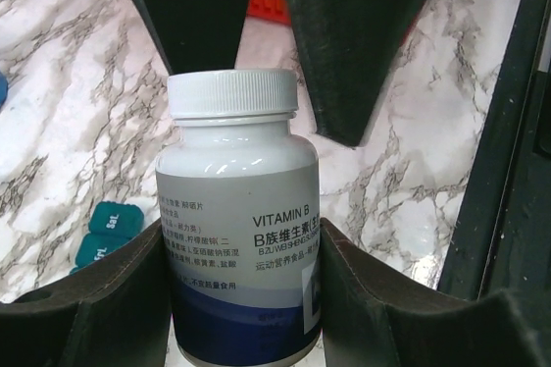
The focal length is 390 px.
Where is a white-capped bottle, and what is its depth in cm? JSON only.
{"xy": [236, 183], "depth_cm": 9.6}
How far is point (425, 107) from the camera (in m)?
0.39
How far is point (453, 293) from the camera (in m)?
0.31
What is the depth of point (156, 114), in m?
0.40
